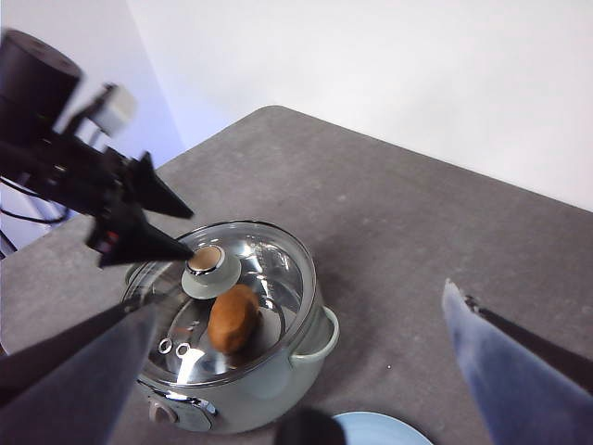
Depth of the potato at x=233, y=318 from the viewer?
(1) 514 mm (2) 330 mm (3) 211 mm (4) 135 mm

(1) 514 mm

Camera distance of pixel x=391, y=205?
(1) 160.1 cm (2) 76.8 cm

(2) 76.8 cm

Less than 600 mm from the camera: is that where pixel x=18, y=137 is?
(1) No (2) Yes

(2) Yes

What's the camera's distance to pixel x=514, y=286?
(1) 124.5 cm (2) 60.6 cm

(2) 60.6 cm

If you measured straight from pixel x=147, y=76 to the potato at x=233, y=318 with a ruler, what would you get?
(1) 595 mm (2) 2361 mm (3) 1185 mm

(3) 1185 mm

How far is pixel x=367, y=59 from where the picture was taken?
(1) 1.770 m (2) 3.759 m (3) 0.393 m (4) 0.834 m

(4) 0.834 m

